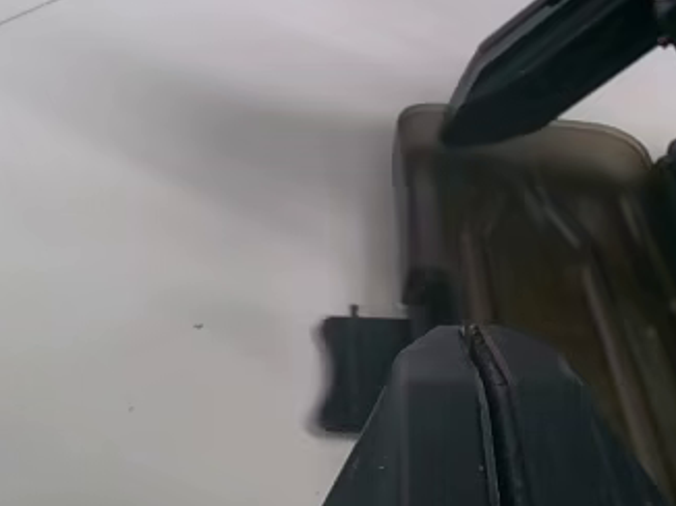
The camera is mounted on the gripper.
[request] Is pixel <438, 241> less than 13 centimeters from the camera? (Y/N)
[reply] N
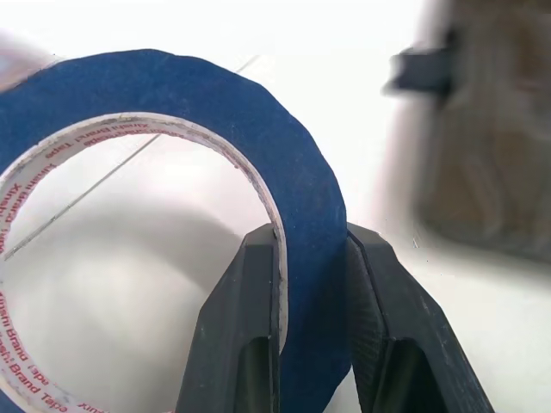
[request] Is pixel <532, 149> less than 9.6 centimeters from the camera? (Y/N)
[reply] N
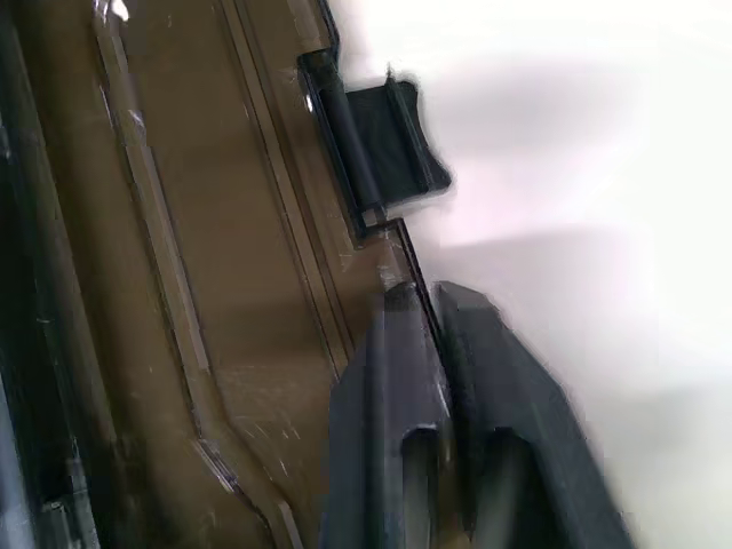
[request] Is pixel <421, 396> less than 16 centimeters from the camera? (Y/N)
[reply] Y
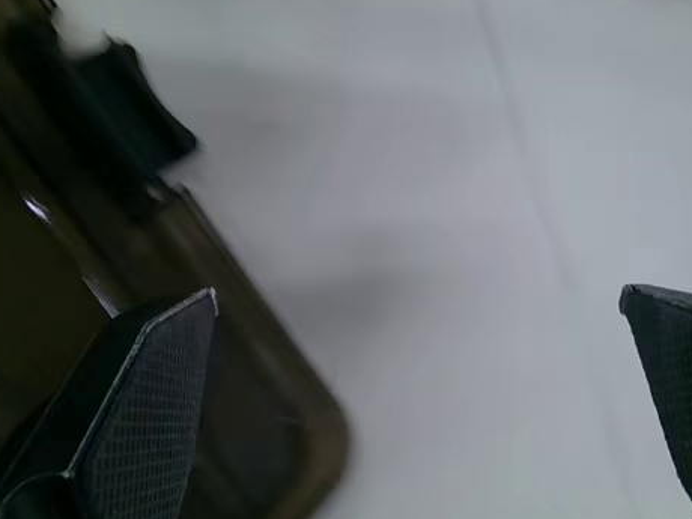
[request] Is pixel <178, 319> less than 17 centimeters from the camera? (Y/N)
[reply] Y
